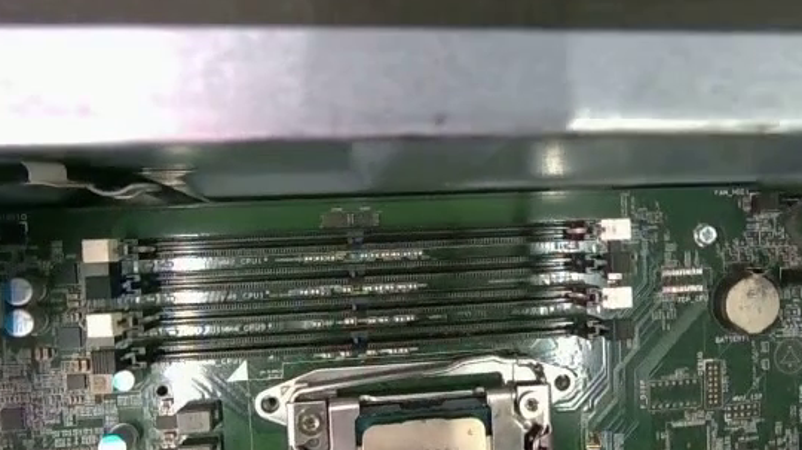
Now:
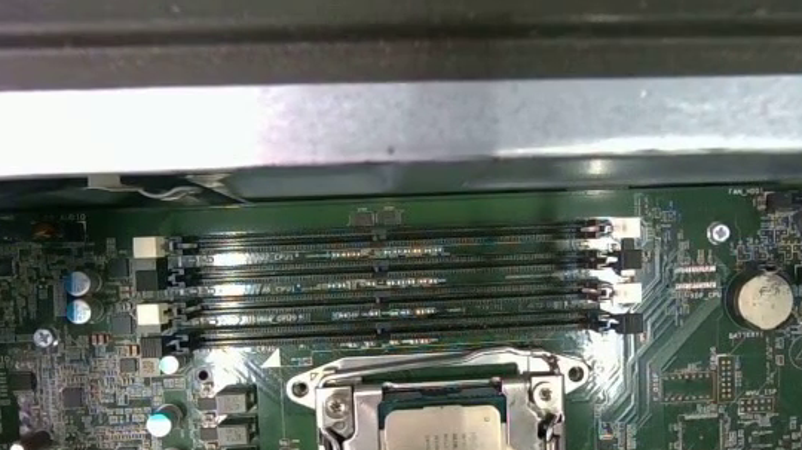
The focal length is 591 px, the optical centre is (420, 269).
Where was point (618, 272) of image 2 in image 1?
[605, 275]
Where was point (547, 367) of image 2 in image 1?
[533, 376]
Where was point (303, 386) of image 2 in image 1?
[273, 401]
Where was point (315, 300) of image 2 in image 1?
[286, 308]
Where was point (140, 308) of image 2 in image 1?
[90, 318]
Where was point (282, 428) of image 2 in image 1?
[250, 447]
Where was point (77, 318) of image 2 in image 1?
[18, 330]
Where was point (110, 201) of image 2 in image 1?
[55, 199]
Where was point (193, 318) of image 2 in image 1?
[151, 329]
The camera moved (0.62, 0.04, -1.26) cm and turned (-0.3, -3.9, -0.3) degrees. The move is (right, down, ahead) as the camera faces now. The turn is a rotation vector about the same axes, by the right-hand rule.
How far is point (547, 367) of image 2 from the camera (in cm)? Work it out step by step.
Same point in image 1: (533, 376)
Lens distortion: small
Corrected for the turn = (533, 376) rotated by (0.3, 3.9, 0.3) degrees = (575, 375)
Disparity in x = 575 − 547 = 28 px
Pixels from centre = 575 − 420 = 155 px
Depth = (focal length × move right − pixels from centre × move ahead) ÷ disparity = (591 × 0.62 − 155 × (-1.26)) ÷ 28 = (366.42 − (-195.3)) ÷ 28 = 561.72 ÷ 28 = 20.1 cm
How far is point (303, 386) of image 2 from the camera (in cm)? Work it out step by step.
Same point in image 1: (273, 401)
Lens distortion: small
Corrected for the turn = (273, 401) rotated by (0.3, 3.9, 0.3) degrees = (315, 395)
Disparity in x = 315 − 303 = 12 px
Pixels from centre = 315 − 420 = -105 px
Depth = (focal length × move right − pixels from centre × move ahead) ÷ disparity = (591 × 0.62 − (-105) × (-1.26)) ÷ 12 = (366.42 − 132.3) ÷ 12 = 234.12 ÷ 12 = 19.5 cm
